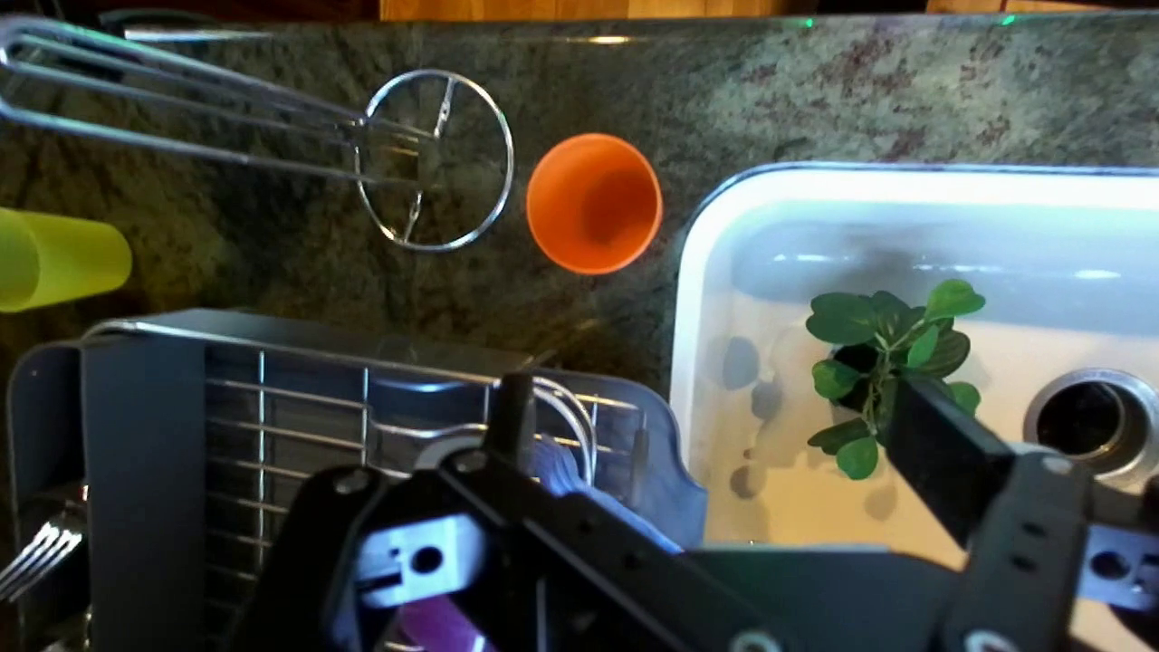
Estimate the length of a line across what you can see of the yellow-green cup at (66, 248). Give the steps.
Actual size ≈ 6.7 cm
Edges: (66, 216), (66, 302)
Size in the image = 302 − 216 = 86 px
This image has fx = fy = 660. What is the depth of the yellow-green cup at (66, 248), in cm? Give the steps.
Depth = focal length × actual size ÷ size in the image = 660 × 6.7 ÷ 86 = 51.4 cm
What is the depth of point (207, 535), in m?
0.526
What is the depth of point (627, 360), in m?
0.463
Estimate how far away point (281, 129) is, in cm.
51.1
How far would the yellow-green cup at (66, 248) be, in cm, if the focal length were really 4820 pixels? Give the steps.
Depth = focal length × actual size ÷ size in the image = 4820 × 6.7 ÷ 86 = 375.5 cm
